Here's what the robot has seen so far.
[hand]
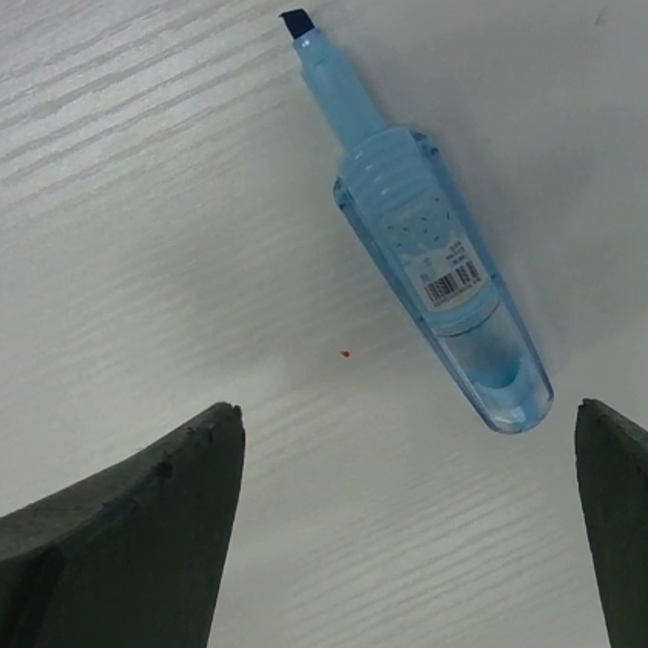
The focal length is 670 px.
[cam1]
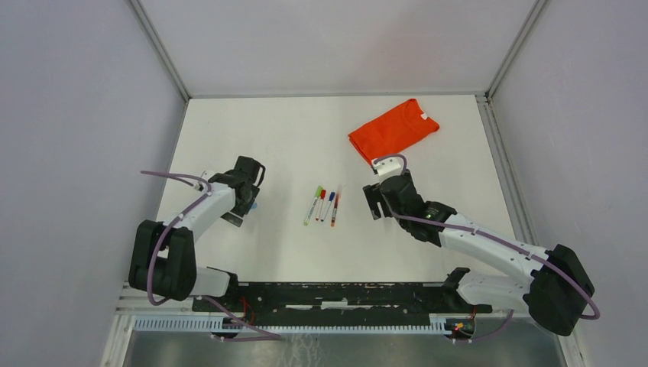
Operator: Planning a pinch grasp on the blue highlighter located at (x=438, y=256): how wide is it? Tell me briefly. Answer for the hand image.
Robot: About 2.6 cm across.
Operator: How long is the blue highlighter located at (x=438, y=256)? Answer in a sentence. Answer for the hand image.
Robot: I make the blue highlighter located at (x=438, y=256) about 11.4 cm.
